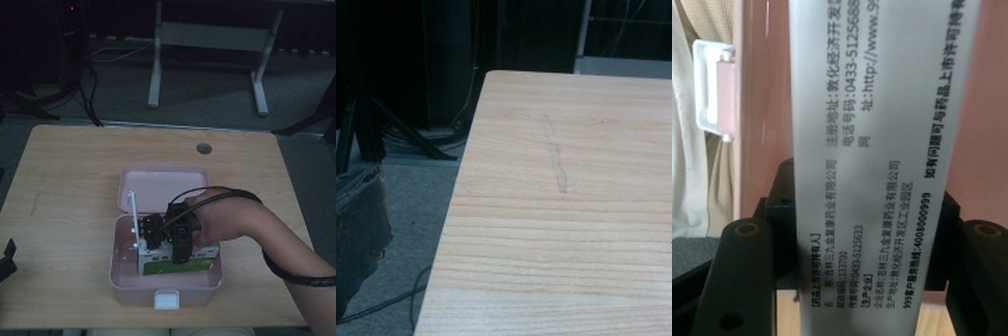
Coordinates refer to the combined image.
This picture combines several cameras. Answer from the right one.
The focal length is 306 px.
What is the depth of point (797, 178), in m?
0.067
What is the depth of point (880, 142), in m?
0.063
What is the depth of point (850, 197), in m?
0.069
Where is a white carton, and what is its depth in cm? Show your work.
Position in the image: (872, 140)
Endpoints: (795, 168), (948, 168)
Apparent size = 948 - 795 = 153 px
Actual size ≈ 3.3 cm
Distance = focal length × actual size / apparent size = 306 × 3.3 / 153 = 6.6 cm
